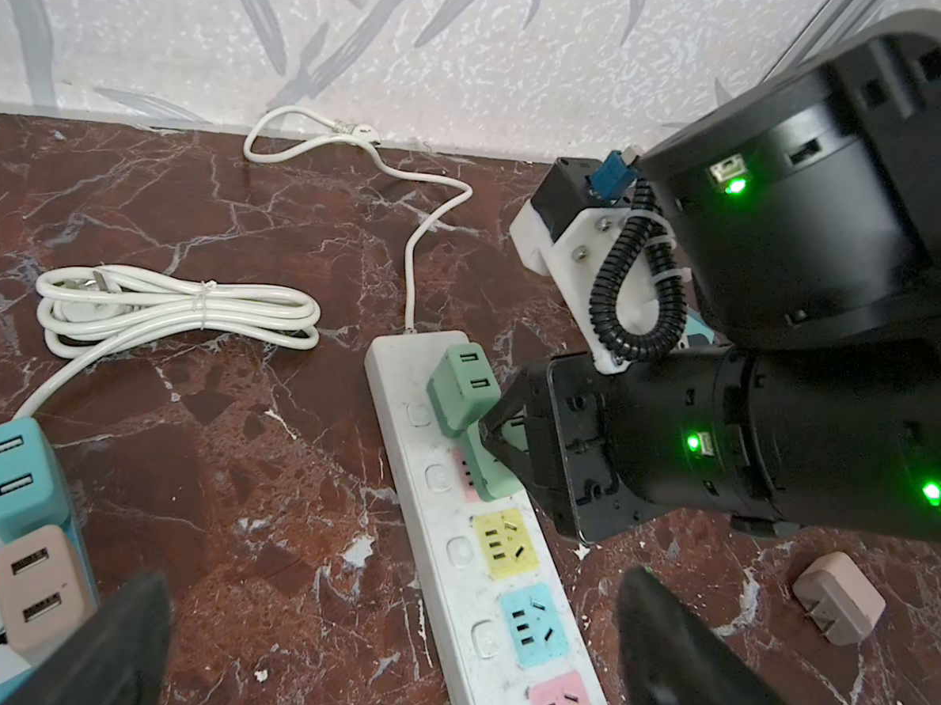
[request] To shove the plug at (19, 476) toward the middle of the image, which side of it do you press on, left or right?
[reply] left
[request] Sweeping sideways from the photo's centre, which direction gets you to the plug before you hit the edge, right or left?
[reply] left
